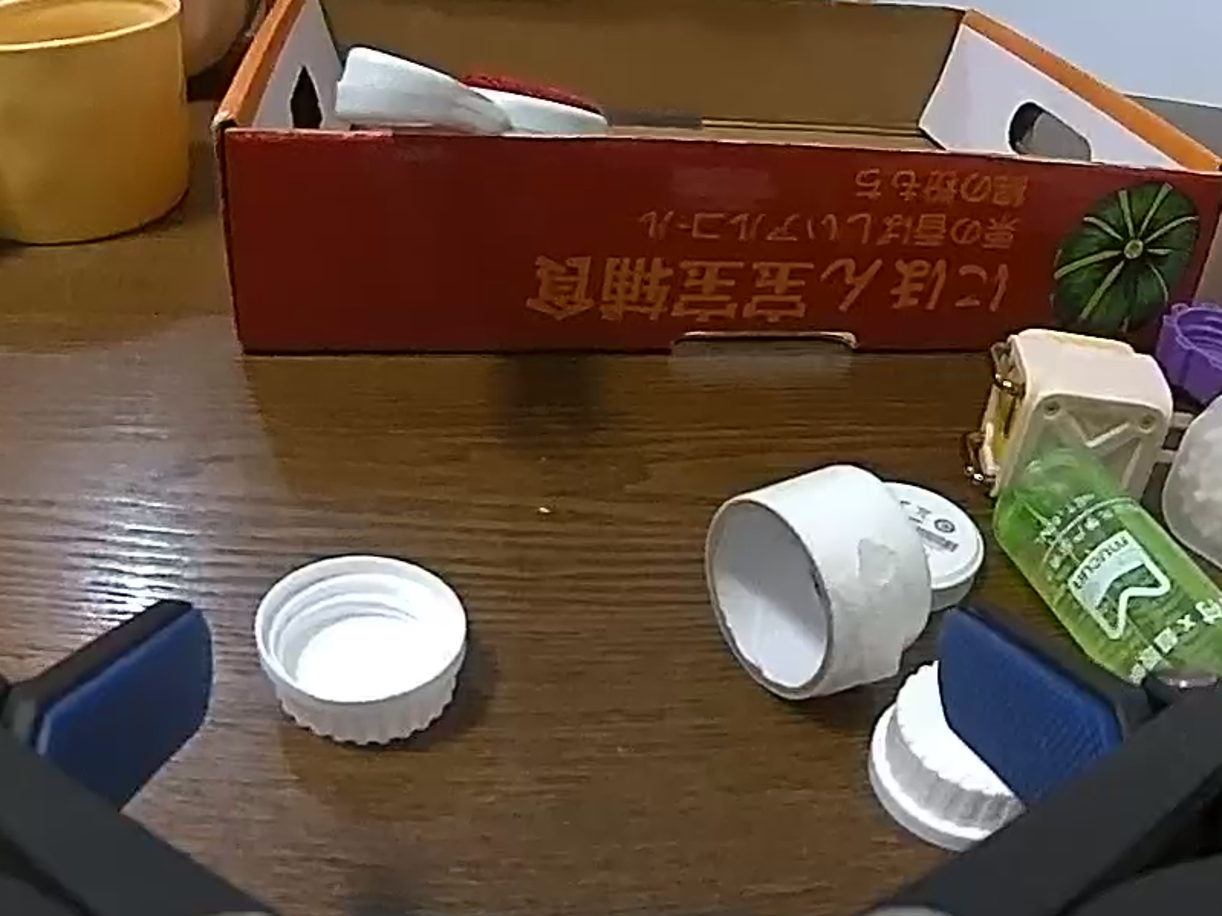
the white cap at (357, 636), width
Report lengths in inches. 1.6
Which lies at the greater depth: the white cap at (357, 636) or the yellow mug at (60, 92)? yellow mug
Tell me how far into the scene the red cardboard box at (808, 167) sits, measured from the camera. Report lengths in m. 0.320
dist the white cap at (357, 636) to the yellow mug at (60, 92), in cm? 24.6
